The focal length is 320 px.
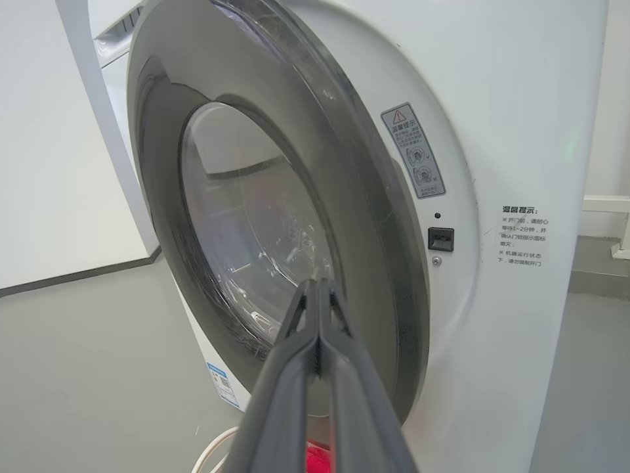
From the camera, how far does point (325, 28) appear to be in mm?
292

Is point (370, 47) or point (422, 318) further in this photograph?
point (370, 47)

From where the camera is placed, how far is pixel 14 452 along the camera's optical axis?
713 millimetres

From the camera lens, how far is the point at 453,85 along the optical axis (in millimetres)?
246

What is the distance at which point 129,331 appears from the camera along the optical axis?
1189 millimetres

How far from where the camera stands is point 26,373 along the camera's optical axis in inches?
40.37

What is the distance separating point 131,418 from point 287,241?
0.71 metres

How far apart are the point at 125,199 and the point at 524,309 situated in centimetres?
218.2

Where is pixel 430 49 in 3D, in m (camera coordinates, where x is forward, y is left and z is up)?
(0.247, -0.084, 0.137)

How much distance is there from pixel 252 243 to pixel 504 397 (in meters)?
0.37

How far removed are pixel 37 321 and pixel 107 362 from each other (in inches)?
28.19

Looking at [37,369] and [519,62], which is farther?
[37,369]

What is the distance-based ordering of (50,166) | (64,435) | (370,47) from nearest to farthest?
(370,47), (64,435), (50,166)

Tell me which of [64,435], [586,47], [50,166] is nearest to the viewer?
[586,47]

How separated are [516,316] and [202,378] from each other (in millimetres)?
848

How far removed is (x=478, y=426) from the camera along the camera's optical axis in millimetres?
335

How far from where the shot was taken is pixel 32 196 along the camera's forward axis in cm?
179.5

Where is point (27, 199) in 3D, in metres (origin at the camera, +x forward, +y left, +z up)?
(1.777, 1.651, 0.215)

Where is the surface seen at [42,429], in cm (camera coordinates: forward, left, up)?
(77.8, 73.4, -51.7)

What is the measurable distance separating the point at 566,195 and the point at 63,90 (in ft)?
7.18

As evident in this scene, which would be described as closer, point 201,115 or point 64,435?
point 201,115

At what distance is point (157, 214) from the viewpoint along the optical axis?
0.50 m

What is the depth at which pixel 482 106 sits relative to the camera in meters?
0.24
